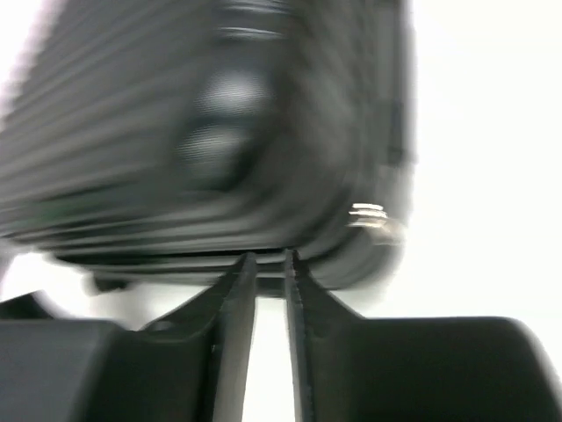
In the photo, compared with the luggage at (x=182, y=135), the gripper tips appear lower.
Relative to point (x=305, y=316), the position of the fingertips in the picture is higher.
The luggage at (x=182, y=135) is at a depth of 16.5 cm.
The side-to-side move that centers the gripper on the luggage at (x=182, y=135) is 4.3 cm to the left.
